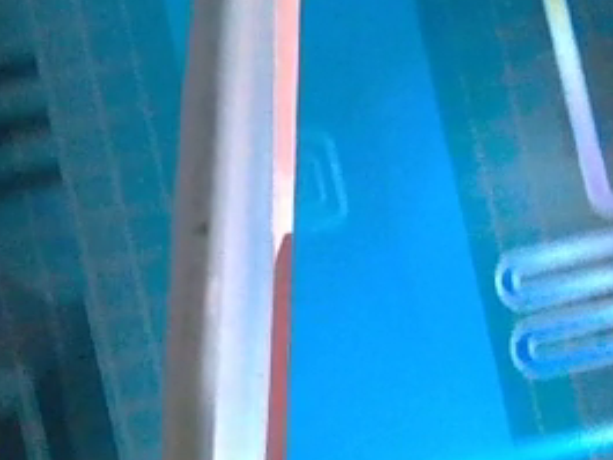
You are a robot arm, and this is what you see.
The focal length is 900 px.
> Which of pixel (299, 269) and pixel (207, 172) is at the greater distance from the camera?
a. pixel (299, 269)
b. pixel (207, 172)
a
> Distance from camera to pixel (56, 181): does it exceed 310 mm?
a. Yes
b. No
a
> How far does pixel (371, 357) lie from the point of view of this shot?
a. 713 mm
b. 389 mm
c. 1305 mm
a
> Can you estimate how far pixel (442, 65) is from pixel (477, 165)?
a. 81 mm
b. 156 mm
a
